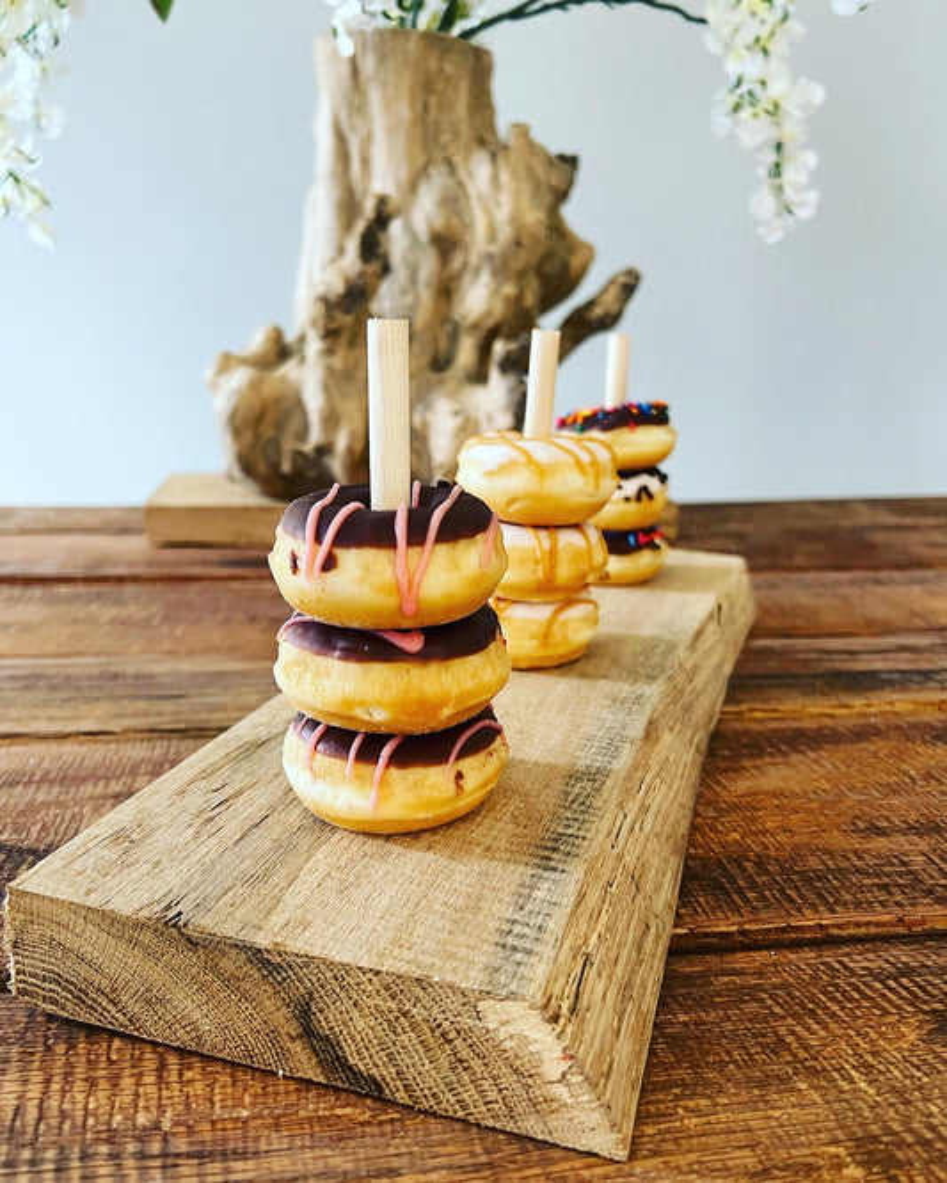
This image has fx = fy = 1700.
Query: Report the depth value at the driftwood centerpiece. Tell me briefly.
Result: Close to 96.5cm.
Query: Camera distance of the wooden skewer stick near (388, 414)? Answer in a sentence.
Result: It's about 50.2cm away.
Query: What depth would a depth sensor at the camera report for the mini donut stack near (391, 652)? Answer in a sentence.
Result: The camera is 49.9cm from the mini donut stack near (391, 652).
Query: Pick the nearer of pixel (340, 457) and pixel (843, 926). Answer in a sentence.
Result: That's pixel (843, 926).
